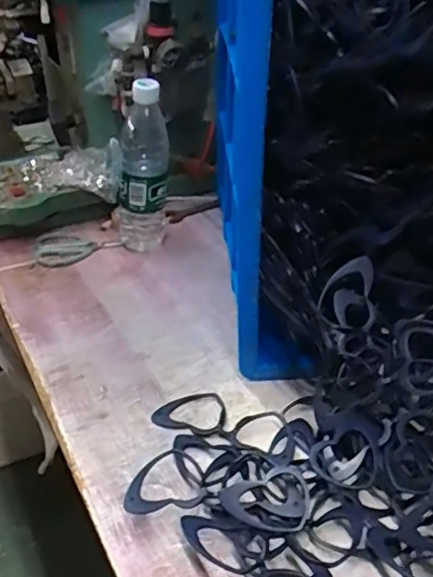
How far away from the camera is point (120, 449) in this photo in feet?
1.89

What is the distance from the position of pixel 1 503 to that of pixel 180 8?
1088 millimetres

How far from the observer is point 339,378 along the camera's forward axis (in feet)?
1.88

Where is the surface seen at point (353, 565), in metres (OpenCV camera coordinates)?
(0.112, 0.226, 0.481)

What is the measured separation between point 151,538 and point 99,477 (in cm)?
8.0

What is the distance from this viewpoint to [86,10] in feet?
2.63

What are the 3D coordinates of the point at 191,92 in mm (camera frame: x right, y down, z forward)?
(-36, -280, 883)

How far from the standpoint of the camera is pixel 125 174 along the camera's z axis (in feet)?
2.64

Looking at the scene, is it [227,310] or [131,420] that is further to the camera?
[227,310]

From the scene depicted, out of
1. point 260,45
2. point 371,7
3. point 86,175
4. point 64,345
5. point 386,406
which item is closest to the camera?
point 260,45

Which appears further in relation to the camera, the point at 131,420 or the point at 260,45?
the point at 131,420

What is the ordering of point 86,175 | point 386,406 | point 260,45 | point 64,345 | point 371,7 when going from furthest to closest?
point 86,175, point 64,345, point 371,7, point 386,406, point 260,45

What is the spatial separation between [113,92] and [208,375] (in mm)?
431

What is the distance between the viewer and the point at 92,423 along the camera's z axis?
602 millimetres

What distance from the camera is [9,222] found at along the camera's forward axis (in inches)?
33.03

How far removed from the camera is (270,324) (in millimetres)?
623

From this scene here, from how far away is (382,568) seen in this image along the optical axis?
481 millimetres

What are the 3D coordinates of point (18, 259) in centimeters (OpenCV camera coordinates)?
(-28.3, -4.1, 85.0)

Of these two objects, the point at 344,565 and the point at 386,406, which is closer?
the point at 344,565

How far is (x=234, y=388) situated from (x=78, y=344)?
0.20m

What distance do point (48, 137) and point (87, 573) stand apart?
884 millimetres

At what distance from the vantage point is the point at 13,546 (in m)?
1.26

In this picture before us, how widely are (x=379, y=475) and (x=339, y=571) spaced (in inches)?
3.48
